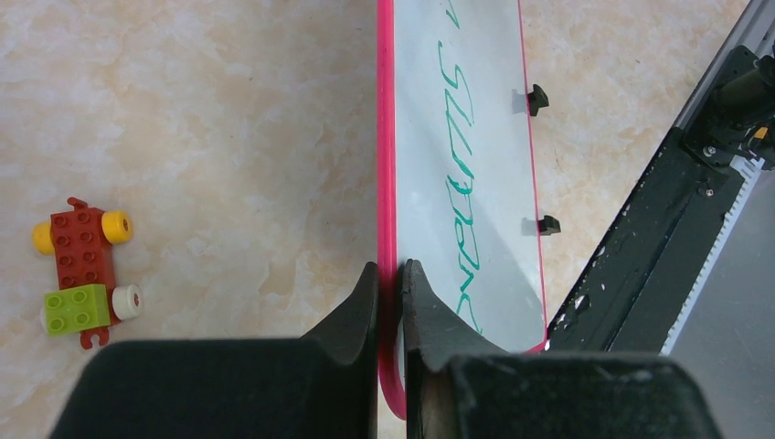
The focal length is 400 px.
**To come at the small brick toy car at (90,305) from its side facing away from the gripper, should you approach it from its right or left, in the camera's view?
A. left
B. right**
A

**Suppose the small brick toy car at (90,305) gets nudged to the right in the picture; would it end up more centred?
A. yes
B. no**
A

